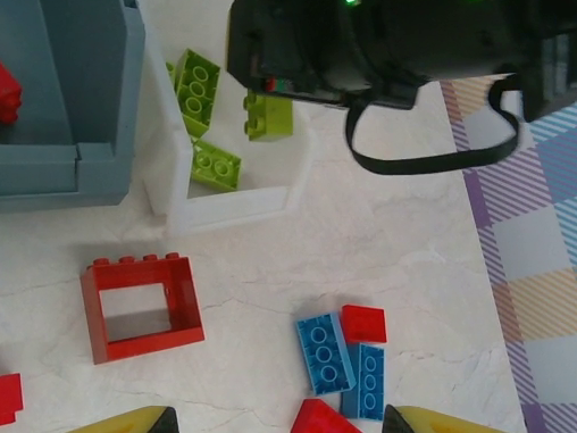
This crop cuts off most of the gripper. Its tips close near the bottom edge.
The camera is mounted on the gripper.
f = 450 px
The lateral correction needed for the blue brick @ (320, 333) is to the right.
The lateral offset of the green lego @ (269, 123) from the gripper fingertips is 5 mm to the left.
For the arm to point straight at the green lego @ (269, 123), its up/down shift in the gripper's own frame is 27 mm up.
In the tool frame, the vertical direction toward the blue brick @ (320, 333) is down.
